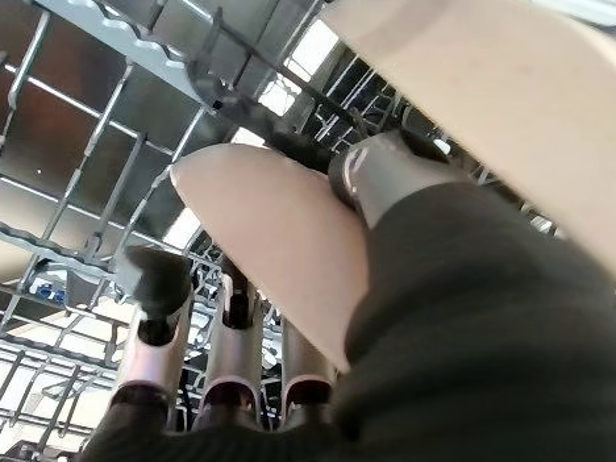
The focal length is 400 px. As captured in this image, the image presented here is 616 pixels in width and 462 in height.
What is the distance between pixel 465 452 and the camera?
48mm

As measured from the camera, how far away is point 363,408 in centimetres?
5.6

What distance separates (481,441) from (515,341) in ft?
0.039

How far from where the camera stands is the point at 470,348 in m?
0.052

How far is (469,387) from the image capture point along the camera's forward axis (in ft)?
0.166

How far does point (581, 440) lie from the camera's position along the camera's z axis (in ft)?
0.149

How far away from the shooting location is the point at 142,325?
99 mm

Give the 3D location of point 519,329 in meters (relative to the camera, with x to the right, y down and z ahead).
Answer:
(0.025, 0.012, 0.052)

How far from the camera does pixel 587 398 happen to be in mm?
48

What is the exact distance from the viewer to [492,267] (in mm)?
59

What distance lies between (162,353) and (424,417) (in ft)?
0.226

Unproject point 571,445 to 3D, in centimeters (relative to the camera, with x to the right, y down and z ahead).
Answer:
(2.6, 2.2, 4.5)

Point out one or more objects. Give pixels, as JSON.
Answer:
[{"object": "plate", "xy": [275, 242]}]
